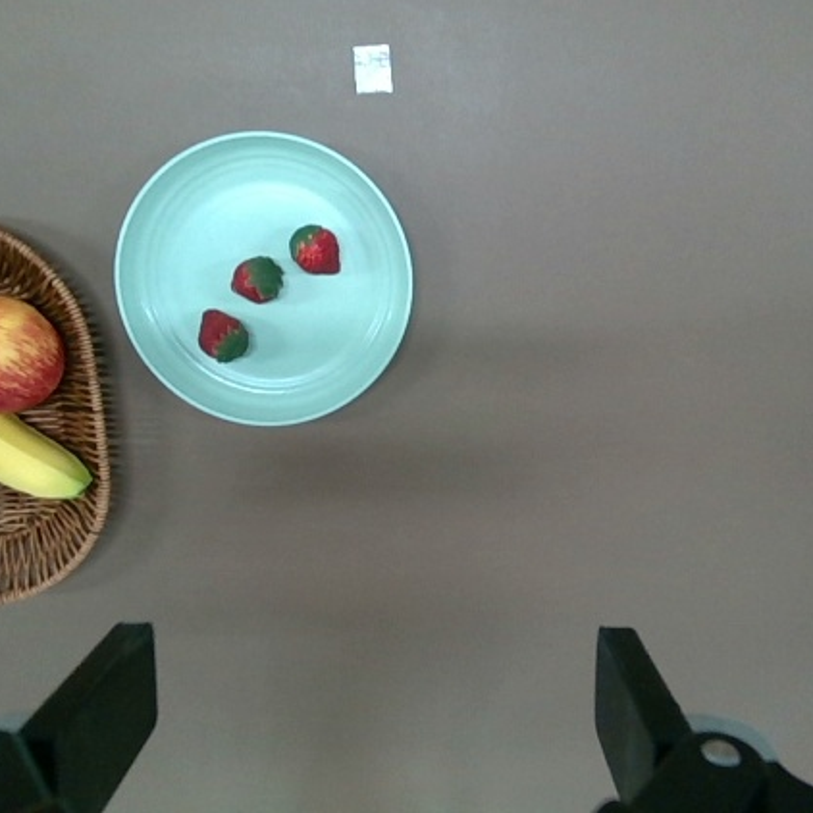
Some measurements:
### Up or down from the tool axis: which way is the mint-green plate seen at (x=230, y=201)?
up

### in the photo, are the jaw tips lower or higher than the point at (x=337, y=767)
higher

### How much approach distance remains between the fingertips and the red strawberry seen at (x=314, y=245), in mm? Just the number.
340

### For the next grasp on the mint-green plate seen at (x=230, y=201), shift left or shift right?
left

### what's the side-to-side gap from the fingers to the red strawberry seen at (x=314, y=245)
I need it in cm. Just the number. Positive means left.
6.4

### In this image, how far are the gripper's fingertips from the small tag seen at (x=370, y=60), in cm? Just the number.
42.3

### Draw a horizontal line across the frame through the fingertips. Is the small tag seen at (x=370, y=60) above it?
yes

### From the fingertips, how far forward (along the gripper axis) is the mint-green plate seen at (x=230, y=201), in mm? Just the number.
354

